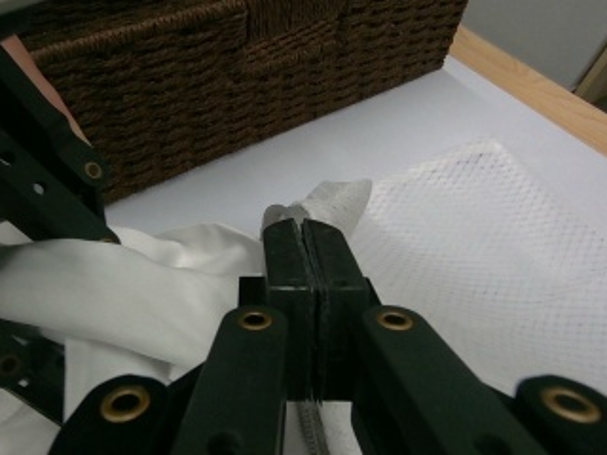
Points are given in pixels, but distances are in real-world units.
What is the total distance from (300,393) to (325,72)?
0.948 ft

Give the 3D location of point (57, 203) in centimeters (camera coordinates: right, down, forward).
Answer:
(-6.8, -0.7, 10.7)

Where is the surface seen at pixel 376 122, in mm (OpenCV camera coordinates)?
(62, -91, 366)

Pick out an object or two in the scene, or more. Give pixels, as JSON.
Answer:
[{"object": "mesh bag", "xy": [516, 247]}]

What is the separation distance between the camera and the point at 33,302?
0.101m

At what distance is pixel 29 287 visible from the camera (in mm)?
102

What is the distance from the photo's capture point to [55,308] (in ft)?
0.341

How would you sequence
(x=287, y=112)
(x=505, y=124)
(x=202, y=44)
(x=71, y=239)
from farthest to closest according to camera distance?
(x=505, y=124), (x=287, y=112), (x=202, y=44), (x=71, y=239)

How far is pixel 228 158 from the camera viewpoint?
326 millimetres

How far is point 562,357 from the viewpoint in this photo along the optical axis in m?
0.250

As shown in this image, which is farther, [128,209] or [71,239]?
[128,209]

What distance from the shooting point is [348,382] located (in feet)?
0.270

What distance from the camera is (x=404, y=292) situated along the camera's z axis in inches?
10.55

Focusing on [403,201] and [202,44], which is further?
[403,201]

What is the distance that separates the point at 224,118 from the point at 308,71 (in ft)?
0.244

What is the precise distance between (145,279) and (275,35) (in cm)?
22.5

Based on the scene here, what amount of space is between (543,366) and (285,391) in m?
0.237

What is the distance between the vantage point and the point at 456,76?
1.366ft
